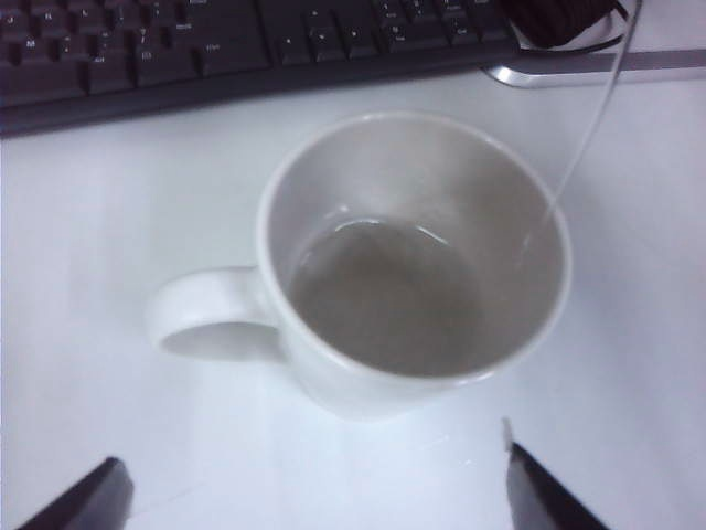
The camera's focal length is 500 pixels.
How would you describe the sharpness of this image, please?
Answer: Somewhat blurry and soft
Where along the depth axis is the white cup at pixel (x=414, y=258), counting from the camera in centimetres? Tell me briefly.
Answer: The white cup at pixel (x=414, y=258) lies at roughly 20.8 centimeters from the camera.
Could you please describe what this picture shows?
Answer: A white mug sits on a pale surface in front of a black keyboard, with dark gripper tips visible at the bottom edge.
